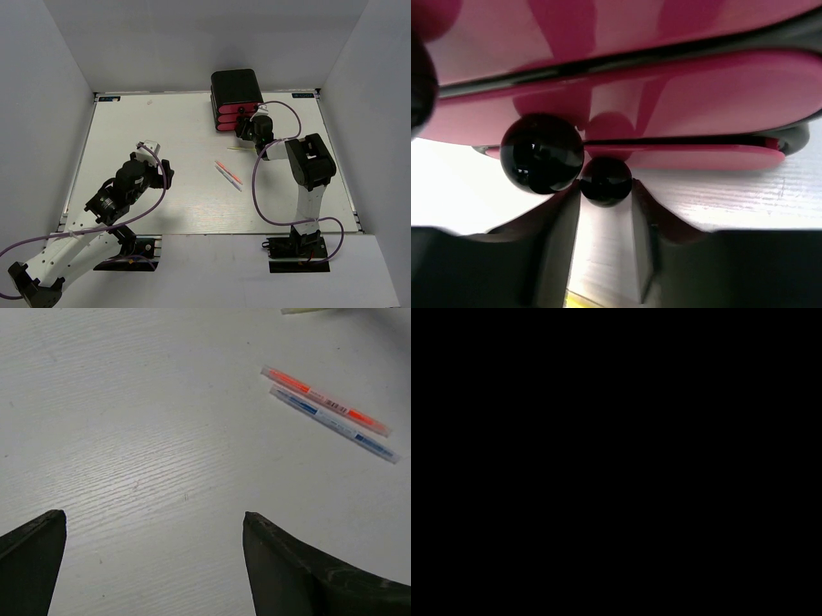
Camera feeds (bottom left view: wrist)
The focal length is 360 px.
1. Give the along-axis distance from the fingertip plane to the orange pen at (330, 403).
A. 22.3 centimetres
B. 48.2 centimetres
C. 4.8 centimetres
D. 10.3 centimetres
A. 22.3 centimetres
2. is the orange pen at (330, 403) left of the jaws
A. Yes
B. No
B. No
